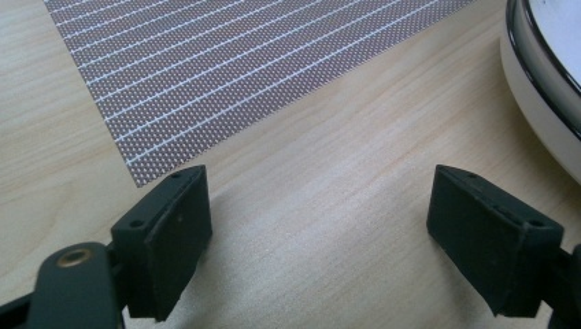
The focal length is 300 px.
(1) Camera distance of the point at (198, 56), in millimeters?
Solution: 144 millimeters
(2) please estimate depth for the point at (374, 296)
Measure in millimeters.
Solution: 93 millimeters
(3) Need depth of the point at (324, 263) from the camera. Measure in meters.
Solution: 0.098 meters
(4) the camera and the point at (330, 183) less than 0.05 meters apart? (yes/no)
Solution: no
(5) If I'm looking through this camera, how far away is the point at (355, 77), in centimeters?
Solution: 13.8 centimeters
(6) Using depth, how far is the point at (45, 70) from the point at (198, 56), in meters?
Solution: 0.072 meters
